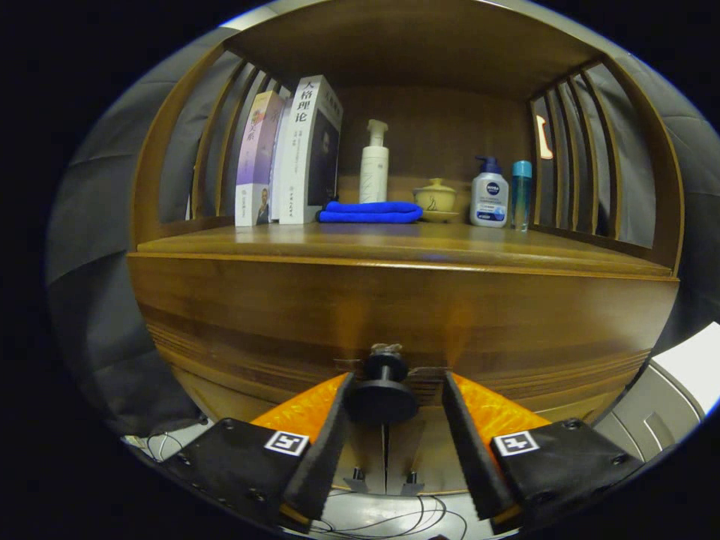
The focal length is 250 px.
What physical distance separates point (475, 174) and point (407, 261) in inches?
15.70

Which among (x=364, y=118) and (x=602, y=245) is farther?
(x=364, y=118)

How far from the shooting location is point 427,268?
12.2cm

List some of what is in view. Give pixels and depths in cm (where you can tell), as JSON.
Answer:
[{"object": "dark round knob", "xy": [382, 398], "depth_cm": 11.2}, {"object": "folded blue cloth", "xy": [370, 214], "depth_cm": 30.6}, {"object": "blue label", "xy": [493, 216], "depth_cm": 33.8}, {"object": "wooden counter", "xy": [520, 251]}, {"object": "slim blue bottle", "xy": [521, 193], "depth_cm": 32.4}, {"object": "small yellow lidded pot", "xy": [435, 199], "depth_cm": 34.8}]

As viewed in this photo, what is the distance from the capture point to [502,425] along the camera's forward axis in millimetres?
68

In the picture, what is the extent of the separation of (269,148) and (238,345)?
0.958 ft

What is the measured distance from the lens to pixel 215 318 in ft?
0.52

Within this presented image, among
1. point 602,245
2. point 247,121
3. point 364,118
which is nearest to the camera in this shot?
point 602,245

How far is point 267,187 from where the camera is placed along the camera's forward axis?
1.023ft

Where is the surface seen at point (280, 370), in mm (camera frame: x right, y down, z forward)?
(-62, 84, 162)

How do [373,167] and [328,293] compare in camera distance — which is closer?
[328,293]

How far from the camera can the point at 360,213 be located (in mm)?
307

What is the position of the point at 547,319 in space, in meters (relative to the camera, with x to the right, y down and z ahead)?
(0.112, 0.034, 0.114)

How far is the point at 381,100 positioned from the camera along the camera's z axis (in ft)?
1.30

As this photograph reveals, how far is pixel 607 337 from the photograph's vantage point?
4.21 inches

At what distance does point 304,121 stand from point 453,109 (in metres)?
0.32

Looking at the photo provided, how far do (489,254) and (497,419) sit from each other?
3.86 inches

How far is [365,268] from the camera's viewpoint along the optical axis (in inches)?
5.02
